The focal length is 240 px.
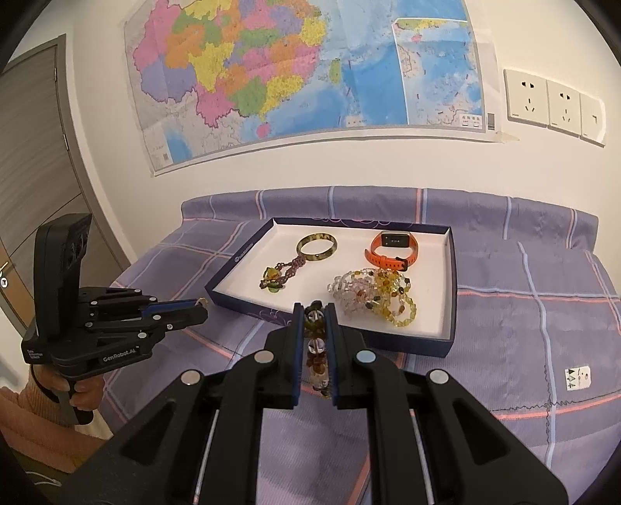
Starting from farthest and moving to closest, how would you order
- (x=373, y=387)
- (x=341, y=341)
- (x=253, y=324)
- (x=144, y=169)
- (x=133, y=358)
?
(x=144, y=169) > (x=253, y=324) > (x=133, y=358) > (x=341, y=341) > (x=373, y=387)

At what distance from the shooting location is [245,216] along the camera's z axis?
0.56 metres

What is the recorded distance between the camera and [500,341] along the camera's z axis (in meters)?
0.17

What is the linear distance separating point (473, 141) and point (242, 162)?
0.48 metres

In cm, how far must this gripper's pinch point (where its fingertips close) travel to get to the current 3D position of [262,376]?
6.3

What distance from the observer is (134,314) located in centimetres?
17.5

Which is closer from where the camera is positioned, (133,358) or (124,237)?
(133,358)

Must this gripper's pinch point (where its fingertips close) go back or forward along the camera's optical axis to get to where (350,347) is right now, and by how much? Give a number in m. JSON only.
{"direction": "back", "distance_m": 0.047}

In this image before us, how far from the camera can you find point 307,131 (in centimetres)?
40.8

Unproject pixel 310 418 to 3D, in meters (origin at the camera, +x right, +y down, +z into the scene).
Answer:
(-0.002, 0.145, 0.169)

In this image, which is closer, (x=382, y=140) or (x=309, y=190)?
(x=382, y=140)

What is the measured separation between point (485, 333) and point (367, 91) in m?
0.38

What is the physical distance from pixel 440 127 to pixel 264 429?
459mm

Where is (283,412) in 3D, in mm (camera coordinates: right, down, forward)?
(-26, 145, 177)

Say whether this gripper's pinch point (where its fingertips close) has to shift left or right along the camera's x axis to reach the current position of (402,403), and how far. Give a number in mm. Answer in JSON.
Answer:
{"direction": "right", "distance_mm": 23}

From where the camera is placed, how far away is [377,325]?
0.24 m

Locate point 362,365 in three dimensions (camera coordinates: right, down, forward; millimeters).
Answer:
(16, 37, 68)

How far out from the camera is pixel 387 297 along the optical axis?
248 mm

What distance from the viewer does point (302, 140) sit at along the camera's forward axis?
1.386 feet

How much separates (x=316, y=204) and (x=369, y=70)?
0.901 feet

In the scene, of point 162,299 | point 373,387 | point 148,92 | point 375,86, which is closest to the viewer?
point 373,387

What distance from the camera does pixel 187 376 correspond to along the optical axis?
60 mm

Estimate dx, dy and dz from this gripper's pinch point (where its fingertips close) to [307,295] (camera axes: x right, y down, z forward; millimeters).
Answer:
(-7, 20, 165)

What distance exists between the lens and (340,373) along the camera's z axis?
0.226 feet

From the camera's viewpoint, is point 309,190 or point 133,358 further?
point 309,190

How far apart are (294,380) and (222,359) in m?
0.21

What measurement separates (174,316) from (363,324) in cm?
18.6
